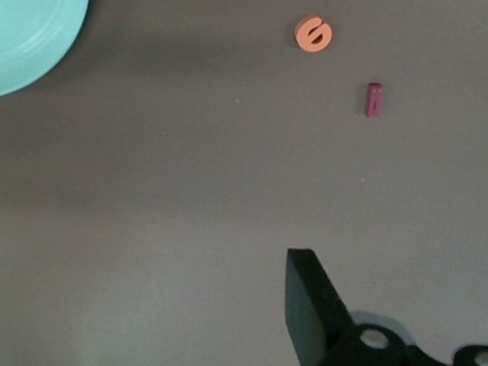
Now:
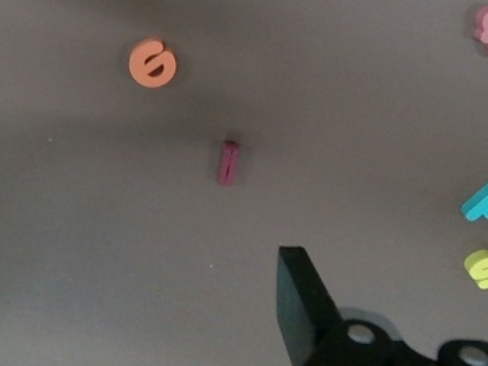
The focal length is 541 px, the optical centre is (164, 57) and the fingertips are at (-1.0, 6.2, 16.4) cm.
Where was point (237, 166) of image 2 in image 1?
[380, 101]
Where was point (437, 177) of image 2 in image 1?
out of view
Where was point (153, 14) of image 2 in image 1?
out of view
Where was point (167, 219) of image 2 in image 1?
[328, 148]
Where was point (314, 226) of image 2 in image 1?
[442, 138]
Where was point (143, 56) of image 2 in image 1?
[307, 29]
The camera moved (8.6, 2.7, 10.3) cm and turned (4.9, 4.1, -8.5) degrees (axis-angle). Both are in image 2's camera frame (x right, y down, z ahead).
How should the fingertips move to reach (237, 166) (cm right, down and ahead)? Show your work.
Same point in image 1: (380, 101)
Lens distortion: small
Corrected for the turn = (380, 101) rotated by (-4.9, -4.1, 8.5) degrees = (327, 175)
Shift in x = 327 - 237 = 90 px
Pixels from centre = 327 - 164 = 163 px
Depth = (focal length · move right - pixels from centre · move ahead) / shift = (541 · 8.6 - 163 · 10.3) / 90 = (4652.6 - 1678.9) / 90 = 2973.7 / 90 = 33.0 cm
Right of the camera = (x - centre x) · depth / focal length = (237 - 164) · 33.0 / 541 = 4.5 cm
Down from the camera = (y - centre y) · depth / focal length = (166 - 57) · 33.0 / 541 = 6.6 cm
From the fingertips = (right, down, depth) - fingertips = (4.5, 6.6, 33.0) - (-1.0, 6.2, 16.4) = (5.5, 0.4, 16.6) cm
If I closed now, would that point be between the fingertips? no
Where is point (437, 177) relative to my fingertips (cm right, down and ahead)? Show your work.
Same point in image 1: out of view, so can't triangulate
Estimated depth ≈ 32.6 cm
Right of the camera ≈ 16.6 cm
Down from the camera ≈ 7.3 cm
From the fingertips = (right, down, depth) - fingertips = (16.6, 7.3, 32.6) - (-1.0, 6.2, 16.4) = (17.6, 1.1, 16.2) cm
If I closed now, would that point be between the fingertips? no
